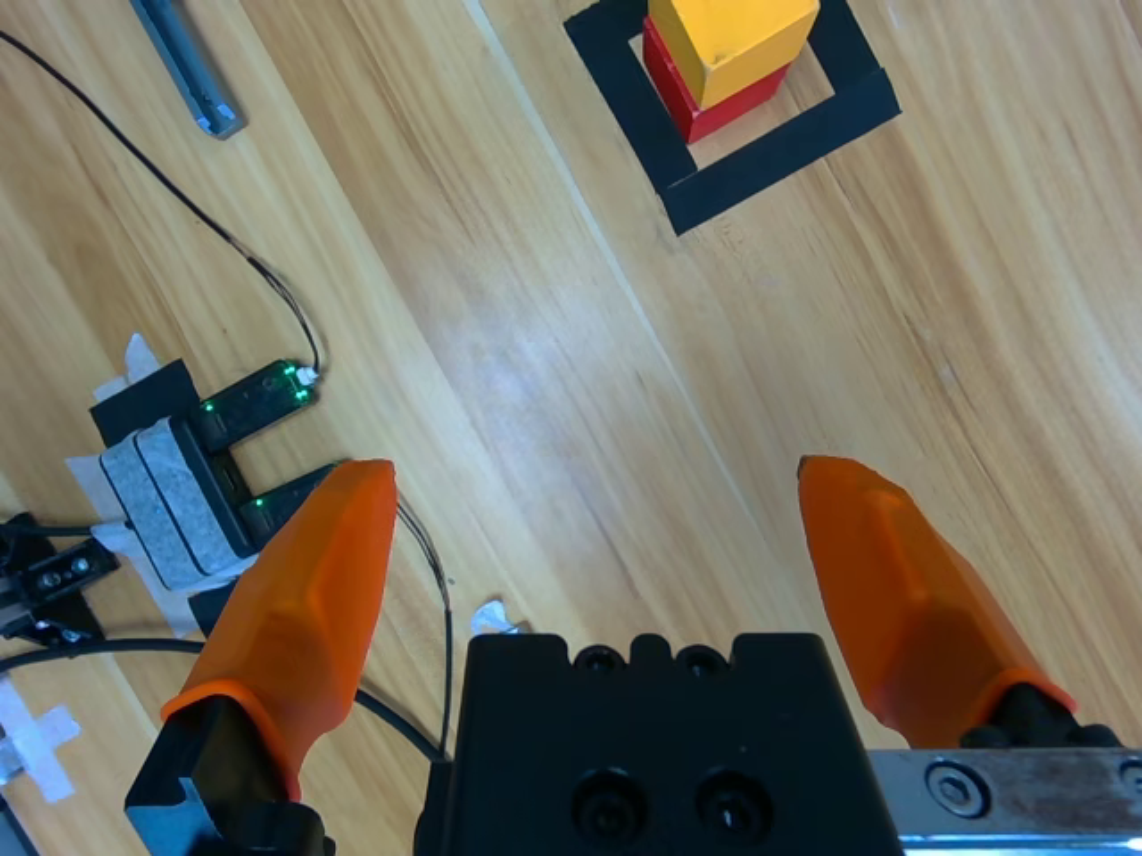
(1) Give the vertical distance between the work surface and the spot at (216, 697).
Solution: It's 237 mm up.
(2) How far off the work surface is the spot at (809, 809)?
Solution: It's 250 mm up.
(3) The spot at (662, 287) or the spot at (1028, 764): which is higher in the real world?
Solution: It's the spot at (1028, 764).
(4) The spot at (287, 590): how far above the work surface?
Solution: Its height is 220 mm.
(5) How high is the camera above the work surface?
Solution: The camera is at 311 mm.
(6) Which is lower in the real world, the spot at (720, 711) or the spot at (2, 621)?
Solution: The spot at (2, 621) is lower.
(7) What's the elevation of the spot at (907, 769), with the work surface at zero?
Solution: Its height is 238 mm.
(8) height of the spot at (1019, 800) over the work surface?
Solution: It's 240 mm up.
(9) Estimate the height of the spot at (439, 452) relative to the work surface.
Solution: Its height is 0 mm.
